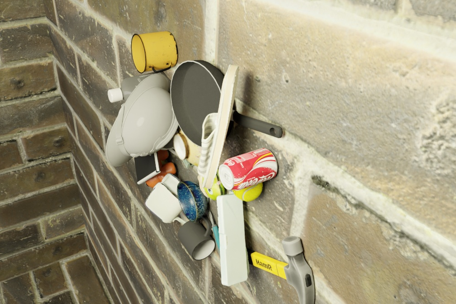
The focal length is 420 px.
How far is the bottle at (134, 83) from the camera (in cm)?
115.1
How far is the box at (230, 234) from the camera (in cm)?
94.9
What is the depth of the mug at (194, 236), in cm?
118.4
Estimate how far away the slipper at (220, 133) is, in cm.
82.0
